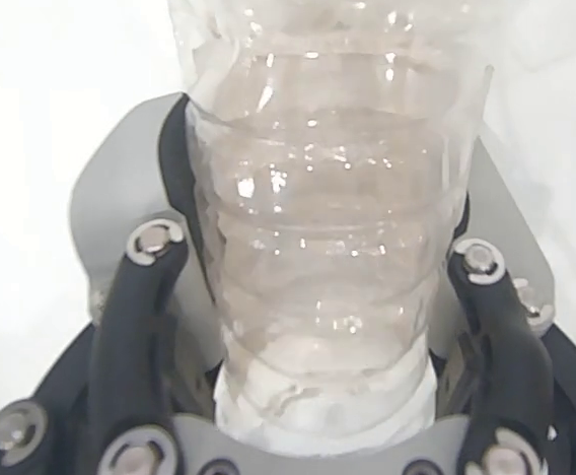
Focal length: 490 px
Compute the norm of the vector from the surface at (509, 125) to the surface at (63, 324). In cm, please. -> roughly 17.2 centimetres
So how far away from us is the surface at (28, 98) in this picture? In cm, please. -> roughly 14.3 centimetres
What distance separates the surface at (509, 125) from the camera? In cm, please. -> roughly 13.5 centimetres
